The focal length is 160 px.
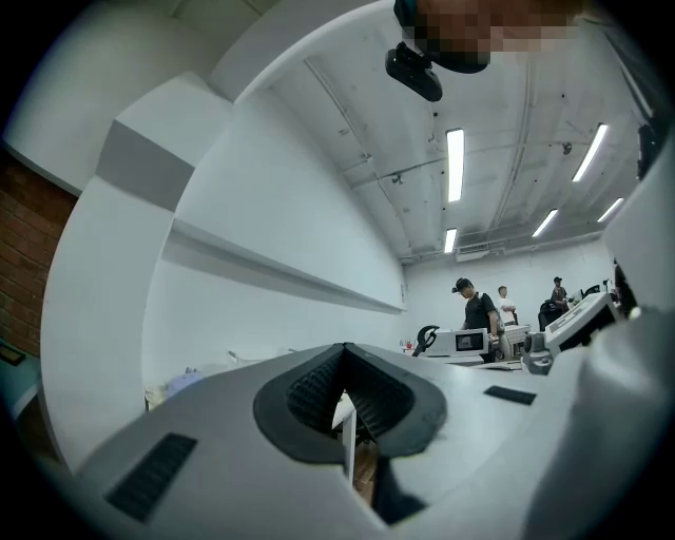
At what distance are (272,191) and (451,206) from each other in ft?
11.088

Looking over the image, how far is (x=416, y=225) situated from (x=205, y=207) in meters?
3.659

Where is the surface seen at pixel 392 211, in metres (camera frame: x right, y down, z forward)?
(0.973, -1.032, 2.708)

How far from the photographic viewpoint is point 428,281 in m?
4.557

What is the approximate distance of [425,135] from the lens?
4.826 ft

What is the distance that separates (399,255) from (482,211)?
240.0 cm

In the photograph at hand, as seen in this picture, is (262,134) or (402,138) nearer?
(262,134)

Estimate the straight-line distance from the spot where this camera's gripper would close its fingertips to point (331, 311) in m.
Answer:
1.497

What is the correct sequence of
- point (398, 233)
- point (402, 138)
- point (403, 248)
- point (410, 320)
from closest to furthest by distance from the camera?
point (402, 138)
point (398, 233)
point (403, 248)
point (410, 320)

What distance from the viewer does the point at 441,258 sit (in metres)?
4.531

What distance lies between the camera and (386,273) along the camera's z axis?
3033 millimetres

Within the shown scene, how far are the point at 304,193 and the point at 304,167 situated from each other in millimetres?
302

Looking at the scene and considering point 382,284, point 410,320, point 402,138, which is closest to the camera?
point 402,138

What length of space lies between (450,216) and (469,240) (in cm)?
142.0

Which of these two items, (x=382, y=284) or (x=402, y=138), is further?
(x=382, y=284)

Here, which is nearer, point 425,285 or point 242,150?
point 242,150

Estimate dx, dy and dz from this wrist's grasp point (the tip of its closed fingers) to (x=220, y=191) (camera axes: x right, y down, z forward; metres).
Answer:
(-0.593, -0.436, 0.528)

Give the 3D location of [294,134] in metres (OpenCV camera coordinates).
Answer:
(-0.419, -1.273, 1.218)

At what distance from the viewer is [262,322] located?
91.0 cm

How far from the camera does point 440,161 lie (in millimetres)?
1613

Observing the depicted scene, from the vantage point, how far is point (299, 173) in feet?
3.964

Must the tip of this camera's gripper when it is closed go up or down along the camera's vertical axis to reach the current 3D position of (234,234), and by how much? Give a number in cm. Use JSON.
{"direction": "up", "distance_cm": 22.1}

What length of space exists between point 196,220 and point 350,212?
1.739 m

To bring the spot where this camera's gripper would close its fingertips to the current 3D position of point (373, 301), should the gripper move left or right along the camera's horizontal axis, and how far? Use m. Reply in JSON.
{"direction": "right", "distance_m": 0.523}

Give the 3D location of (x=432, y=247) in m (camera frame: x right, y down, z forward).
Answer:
(2.667, -0.601, 4.126)

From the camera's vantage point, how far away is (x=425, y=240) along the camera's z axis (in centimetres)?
384.8

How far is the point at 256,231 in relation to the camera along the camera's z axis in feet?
2.663
